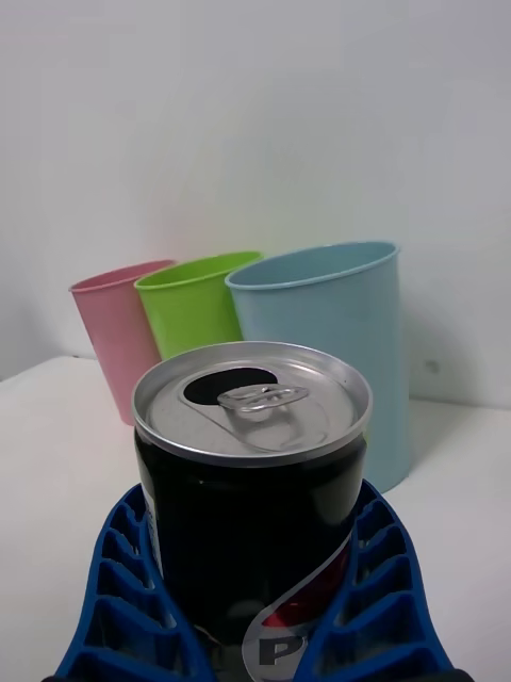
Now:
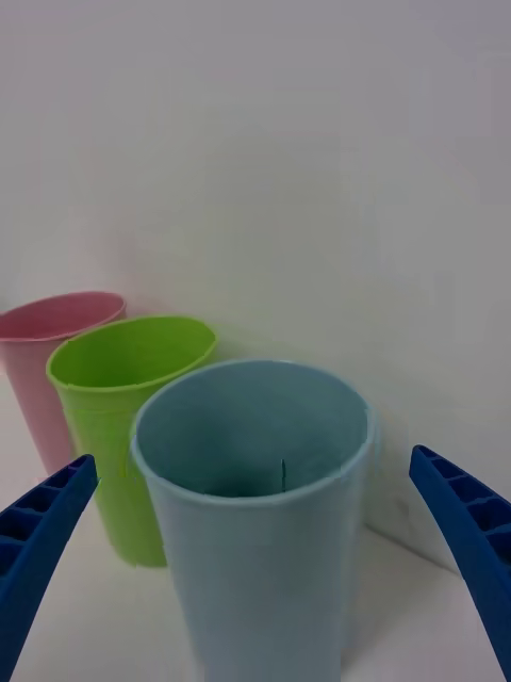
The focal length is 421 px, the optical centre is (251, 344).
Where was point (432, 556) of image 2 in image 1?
[466, 401]
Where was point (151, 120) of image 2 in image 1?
[180, 106]
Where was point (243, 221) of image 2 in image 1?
[266, 164]
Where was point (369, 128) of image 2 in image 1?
[354, 62]
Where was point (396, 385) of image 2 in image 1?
[408, 257]
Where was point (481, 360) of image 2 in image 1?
[468, 211]
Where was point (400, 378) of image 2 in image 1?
[411, 250]
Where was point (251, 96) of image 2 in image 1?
[261, 64]
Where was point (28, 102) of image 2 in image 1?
[66, 124]
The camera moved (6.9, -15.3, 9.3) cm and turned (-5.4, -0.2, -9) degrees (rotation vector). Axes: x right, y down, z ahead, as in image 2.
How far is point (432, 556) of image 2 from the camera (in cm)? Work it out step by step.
Same point in image 1: (466, 401)
Lens distortion: small
Corrected for the turn = (466, 401) rotated by (5.4, 0.2, 9) degrees = (457, 394)
Parallax in y = 394 - 556 = -162 px
Pixels from centre = 394 - 344 = 50 px
Depth = (focal length * move down - pixels from centre * move ahead) / parallax = (421 * (-15.3) - 50 * 9.3) / (-162) = (-6441.3 - 465) / (-162) = -6906.3 / (-162) = 42.6 cm
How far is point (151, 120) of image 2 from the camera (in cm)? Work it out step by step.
Same point in image 1: (180, 106)
Lens distortion: small
Corrected for the turn = (180, 106) rotated by (5.4, 0.2, 9) degrees = (221, 42)
Parallax in y = 42 - 120 = -78 px
Pixels from centre = 42 - 344 = -302 px
Depth = (focal length * move down - pixels from centre * move ahead) / parallax = (421 * (-15.3) - (-302) * 9.3) / (-78) = (-6441.3 - (-2808.6)) / (-78) = -3632.7 / (-78) = 46.6 cm
